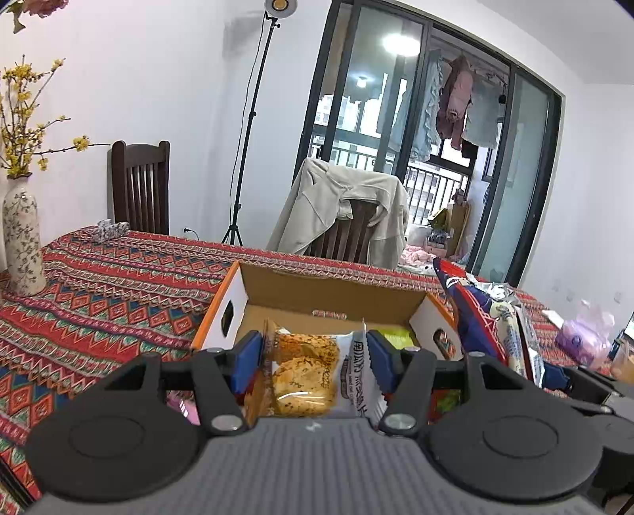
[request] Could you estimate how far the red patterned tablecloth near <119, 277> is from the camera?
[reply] 1.5ft.
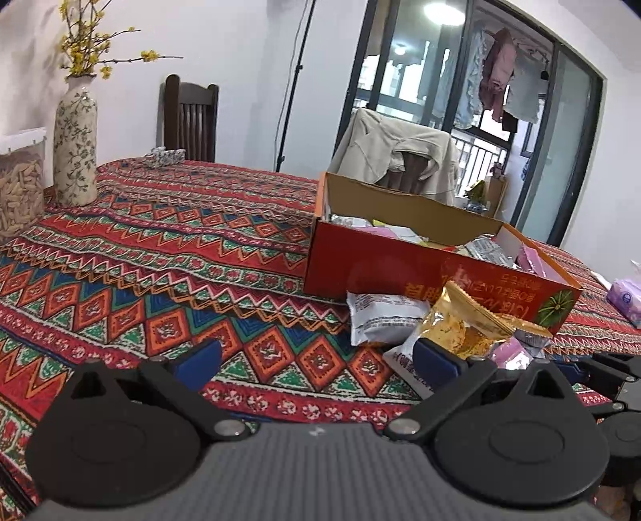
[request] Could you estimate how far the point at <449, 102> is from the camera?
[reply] 5.8ft.
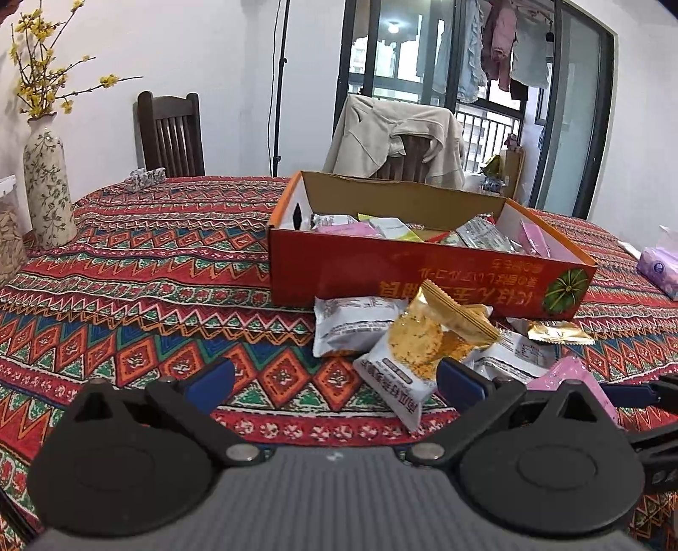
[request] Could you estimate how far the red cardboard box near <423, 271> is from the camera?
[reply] 0.8ft.
